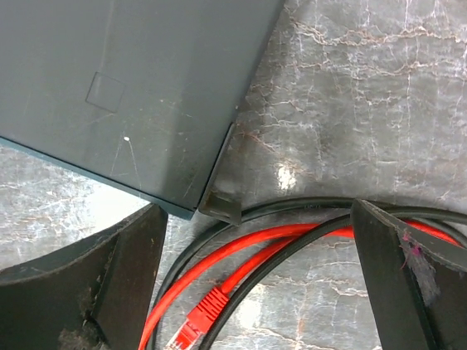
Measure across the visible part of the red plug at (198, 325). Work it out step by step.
Real span: about 1.3 cm
Edges: (187, 316), (206, 332)
Span in the image = sqrt((206 - 187)^2 + (332 - 316)^2) = 25 px
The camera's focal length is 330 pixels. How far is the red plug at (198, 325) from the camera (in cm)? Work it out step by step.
Depth = focal length * real span / span in the image = 330 * 1.3 / 25 = 17.2 cm
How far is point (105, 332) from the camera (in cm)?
9.1
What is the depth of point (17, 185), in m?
0.176
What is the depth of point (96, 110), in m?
0.132
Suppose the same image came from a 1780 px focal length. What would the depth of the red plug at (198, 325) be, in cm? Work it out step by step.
Depth = focal length * real span / span in the image = 1780 * 1.3 / 25 = 92.6 cm
